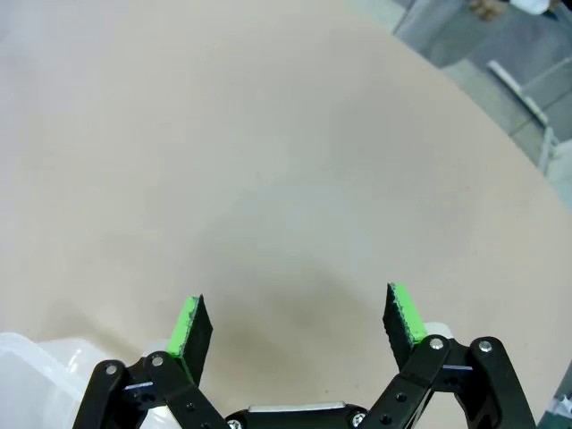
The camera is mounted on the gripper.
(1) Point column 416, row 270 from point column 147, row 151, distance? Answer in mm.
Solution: 243 mm
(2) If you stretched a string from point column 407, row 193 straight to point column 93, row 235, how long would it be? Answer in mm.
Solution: 263 mm
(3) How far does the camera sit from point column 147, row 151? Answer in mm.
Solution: 240 mm
